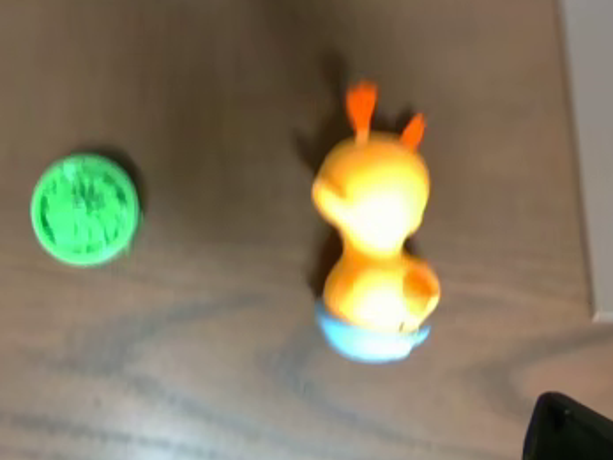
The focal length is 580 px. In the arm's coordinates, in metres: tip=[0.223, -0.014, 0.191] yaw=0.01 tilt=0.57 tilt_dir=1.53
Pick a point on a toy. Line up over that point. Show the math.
Toy: at (375, 306)
Where the gripper would land: (228, 329)
Error right in the image ≈ 0.064 m
Error up in the image ≈ 0.014 m
Image right, in the arm's axes = (cos(yaw), sin(yaw)) = (cos(0.01), sin(0.01)) = (1.000, 0.010)
Image up, in the arm's axes = (-sin(yaw), cos(yaw)) = (-0.010, 1.000)
Move = error right × image right + error up × image up = 0.064 × (1.000, 0.010) + 0.014 × (-0.010, 1.000) = (0.064, 0.015) m
Goal = tip + move = (0.223, -0.014) + (0.064, 0.015) = (0.287, 0.001) m
Length of the move = √(0.064² + 0.015²) = 0.066 m
Lined up before the move (within 0.02 m)? 0.066 ≥ 0.02, so no
